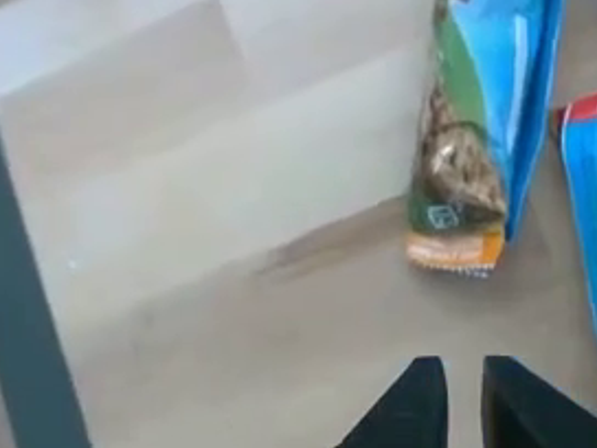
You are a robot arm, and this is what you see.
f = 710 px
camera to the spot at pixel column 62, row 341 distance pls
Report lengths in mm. It's 251 millimeters away.
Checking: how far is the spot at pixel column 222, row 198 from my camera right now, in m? About 0.24 meters from the camera.
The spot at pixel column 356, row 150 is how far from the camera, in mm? Close to 226 millimeters.
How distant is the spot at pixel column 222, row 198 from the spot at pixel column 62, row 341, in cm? Approximately 7 centimeters.
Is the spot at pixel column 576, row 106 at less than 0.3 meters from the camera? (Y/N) Y
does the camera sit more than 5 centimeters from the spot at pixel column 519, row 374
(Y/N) Y
